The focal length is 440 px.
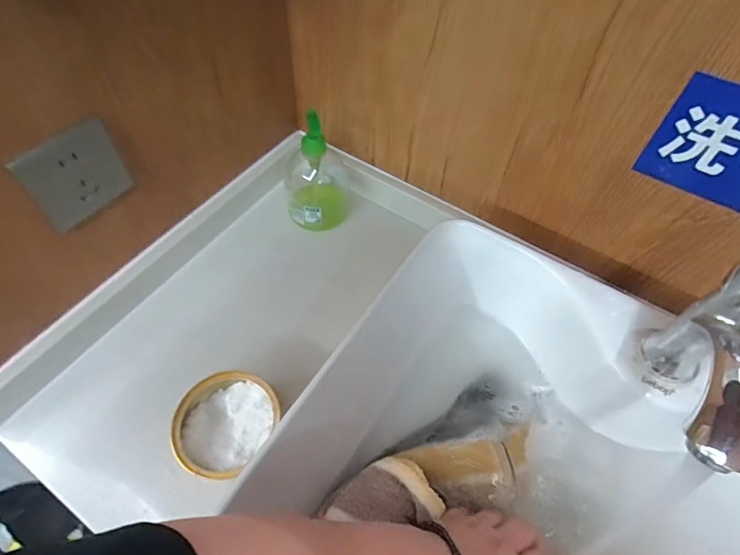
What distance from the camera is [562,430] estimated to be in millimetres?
422

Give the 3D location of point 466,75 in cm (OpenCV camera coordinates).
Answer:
(10.1, -21.0, 46.0)

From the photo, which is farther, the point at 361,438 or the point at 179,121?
the point at 179,121

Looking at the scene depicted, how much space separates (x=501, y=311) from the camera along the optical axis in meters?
0.467

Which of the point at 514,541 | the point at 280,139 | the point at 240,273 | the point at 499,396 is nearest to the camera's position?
the point at 514,541

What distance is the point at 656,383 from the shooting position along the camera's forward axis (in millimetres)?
361

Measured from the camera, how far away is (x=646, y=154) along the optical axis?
1.342 ft

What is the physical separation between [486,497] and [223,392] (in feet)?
0.893

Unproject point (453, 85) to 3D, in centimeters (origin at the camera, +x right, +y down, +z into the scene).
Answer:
(9.0, -20.7, 47.4)

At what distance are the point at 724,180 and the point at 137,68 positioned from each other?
54.2 cm

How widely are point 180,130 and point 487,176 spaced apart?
0.356 metres

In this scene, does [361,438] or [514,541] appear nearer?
[514,541]

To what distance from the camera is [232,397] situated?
453mm

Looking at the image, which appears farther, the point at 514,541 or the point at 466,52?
the point at 466,52

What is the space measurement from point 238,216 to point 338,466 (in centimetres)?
35.7

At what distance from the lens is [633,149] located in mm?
413

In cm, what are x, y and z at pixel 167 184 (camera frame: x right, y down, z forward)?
(-23.4, -10.8, 51.0)

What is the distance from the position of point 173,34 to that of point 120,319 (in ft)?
1.030

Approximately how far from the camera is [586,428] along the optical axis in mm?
420

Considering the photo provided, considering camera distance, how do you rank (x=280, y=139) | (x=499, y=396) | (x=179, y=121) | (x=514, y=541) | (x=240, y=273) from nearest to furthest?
(x=514, y=541)
(x=499, y=396)
(x=179, y=121)
(x=240, y=273)
(x=280, y=139)

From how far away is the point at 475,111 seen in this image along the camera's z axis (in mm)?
482

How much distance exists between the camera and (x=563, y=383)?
43.0 cm

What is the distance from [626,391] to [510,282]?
14.1cm
